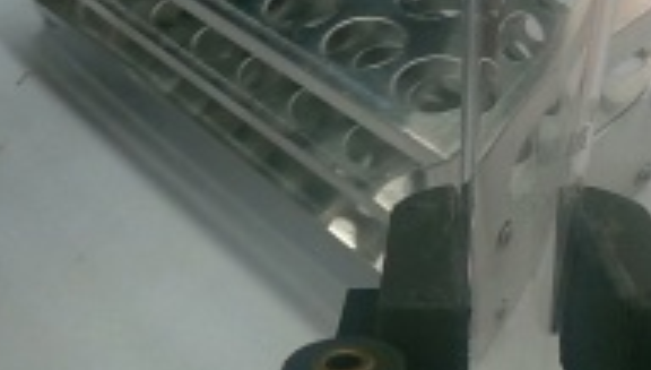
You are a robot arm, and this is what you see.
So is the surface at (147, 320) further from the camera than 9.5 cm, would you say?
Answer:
yes
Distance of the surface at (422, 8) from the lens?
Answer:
roughly 17.9 cm
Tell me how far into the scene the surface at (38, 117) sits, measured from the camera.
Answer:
roughly 29.7 cm
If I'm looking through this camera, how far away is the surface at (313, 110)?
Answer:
roughly 19.8 cm
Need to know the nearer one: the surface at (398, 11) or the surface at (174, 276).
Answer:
the surface at (398, 11)
